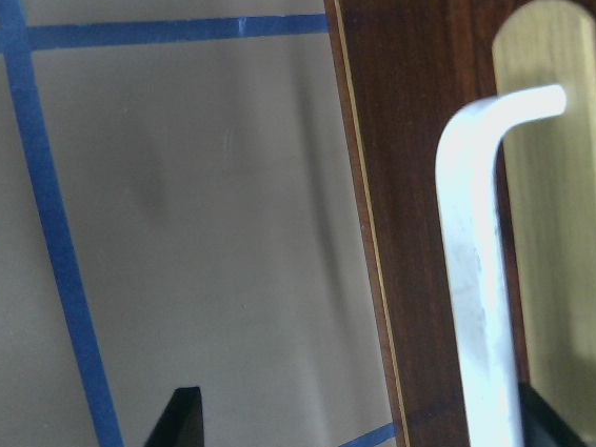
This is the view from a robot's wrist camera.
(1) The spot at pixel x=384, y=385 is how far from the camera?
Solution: roughly 29.3 centimetres
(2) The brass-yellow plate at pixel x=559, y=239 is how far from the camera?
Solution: roughly 14.7 centimetres
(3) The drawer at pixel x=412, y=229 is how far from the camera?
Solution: roughly 23.5 centimetres
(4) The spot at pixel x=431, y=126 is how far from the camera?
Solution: roughly 20.5 centimetres
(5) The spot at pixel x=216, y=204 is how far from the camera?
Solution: roughly 24.5 centimetres
